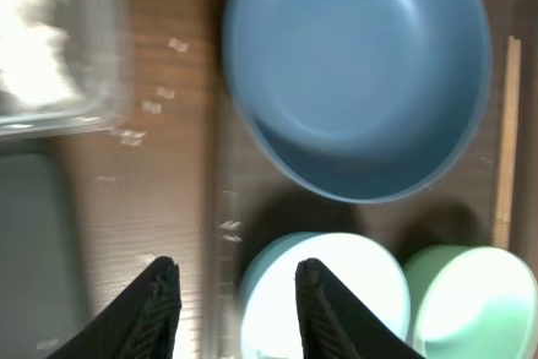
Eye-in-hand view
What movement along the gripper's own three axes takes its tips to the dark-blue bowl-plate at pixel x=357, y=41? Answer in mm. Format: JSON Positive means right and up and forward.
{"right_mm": 95, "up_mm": 4, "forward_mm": 242}
